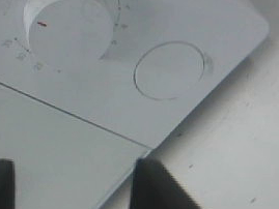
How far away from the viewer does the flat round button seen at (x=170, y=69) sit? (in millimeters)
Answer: Approximately 243mm
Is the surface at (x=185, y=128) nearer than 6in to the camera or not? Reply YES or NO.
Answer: NO
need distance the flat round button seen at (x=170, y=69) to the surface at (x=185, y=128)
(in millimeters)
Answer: Approximately 60mm
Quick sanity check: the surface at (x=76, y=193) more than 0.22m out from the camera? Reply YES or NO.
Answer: YES
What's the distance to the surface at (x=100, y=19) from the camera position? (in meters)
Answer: Approximately 0.203m
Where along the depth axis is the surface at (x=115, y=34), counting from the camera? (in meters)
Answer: Approximately 0.224m
